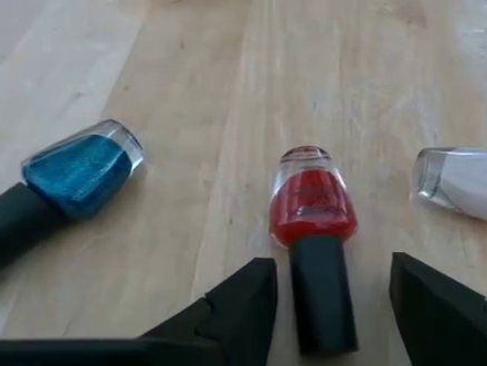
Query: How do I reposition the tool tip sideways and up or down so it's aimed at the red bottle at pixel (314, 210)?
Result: Left by 0.5 cm, up by 1.8 cm
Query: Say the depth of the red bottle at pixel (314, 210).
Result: 10.4 cm
